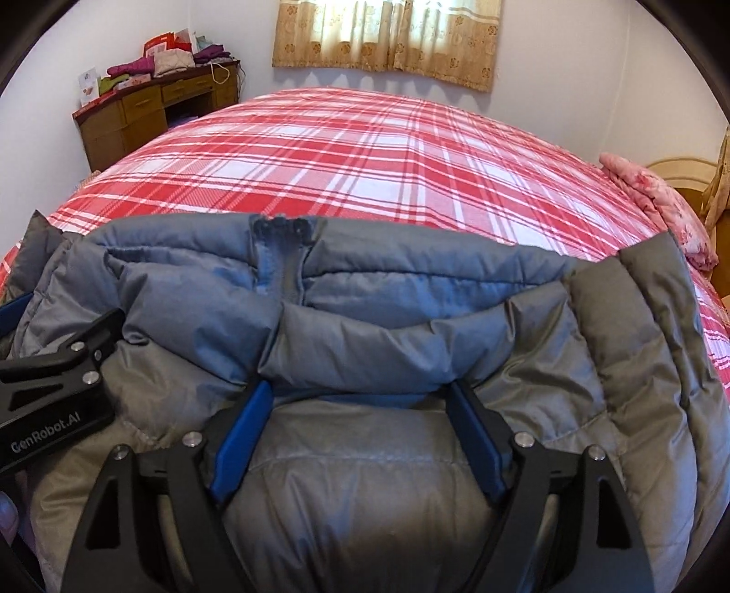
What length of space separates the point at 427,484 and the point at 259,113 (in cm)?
66.9

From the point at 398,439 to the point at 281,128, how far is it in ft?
1.55

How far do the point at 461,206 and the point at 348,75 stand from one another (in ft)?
6.47

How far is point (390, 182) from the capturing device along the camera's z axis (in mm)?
261

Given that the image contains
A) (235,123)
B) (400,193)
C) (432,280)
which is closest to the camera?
(432,280)

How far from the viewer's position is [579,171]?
21.43 inches

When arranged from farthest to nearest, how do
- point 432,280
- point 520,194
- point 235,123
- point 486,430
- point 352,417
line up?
point 235,123, point 520,194, point 432,280, point 352,417, point 486,430

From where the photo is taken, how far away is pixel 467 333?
0.11 metres

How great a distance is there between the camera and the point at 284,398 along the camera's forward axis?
0.366 ft

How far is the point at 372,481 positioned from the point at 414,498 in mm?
15

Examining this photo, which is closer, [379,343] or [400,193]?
[379,343]

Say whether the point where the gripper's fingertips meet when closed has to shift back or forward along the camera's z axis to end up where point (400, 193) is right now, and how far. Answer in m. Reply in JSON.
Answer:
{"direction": "forward", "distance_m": 0.117}

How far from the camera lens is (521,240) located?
22.4cm

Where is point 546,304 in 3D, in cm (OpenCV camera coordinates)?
(9.6, -0.3, 12.1)

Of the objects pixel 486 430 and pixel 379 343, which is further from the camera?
pixel 379 343

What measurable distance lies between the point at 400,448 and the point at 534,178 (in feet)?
1.56

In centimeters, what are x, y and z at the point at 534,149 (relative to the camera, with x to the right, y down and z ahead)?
(47.8, -44.0, 56.1)

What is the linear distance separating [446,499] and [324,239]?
11.9 cm

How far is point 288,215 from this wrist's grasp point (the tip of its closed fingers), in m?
0.15

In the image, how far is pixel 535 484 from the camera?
5.5 centimetres

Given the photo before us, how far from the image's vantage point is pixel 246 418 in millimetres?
86

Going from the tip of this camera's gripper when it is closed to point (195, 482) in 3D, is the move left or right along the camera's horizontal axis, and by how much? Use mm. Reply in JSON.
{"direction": "left", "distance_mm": 44}

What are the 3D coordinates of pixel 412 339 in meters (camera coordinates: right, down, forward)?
(0.021, 0.011, 0.109)

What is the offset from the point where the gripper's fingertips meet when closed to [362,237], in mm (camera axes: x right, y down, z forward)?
(1, -72, 3)

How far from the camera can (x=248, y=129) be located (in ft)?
1.24

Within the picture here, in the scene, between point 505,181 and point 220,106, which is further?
point 220,106

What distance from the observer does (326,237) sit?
0.430 feet
